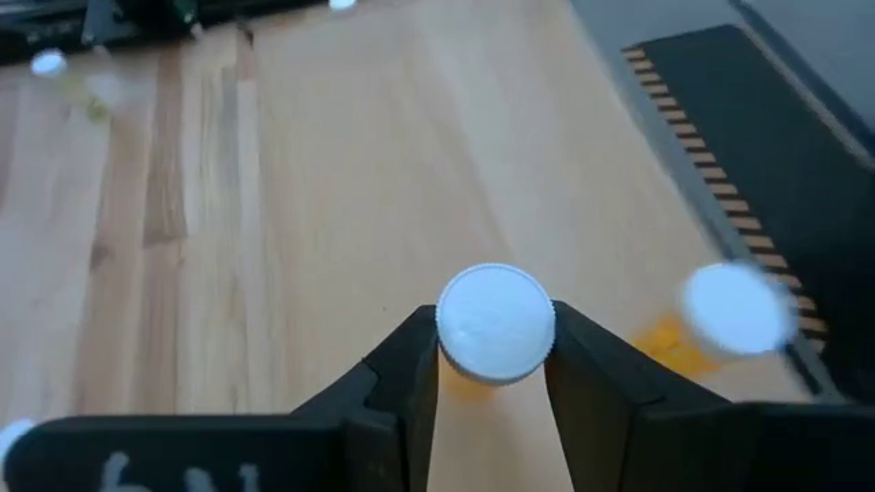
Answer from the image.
How wide do my fingers need to spread to hold the white cap at (496, 315)? Answer in inches.
Answer:
Approximately 1.0 inches.
Say the depth of the white cap at (496, 315). Answer in inches.
Answer:
3.7 inches or so.
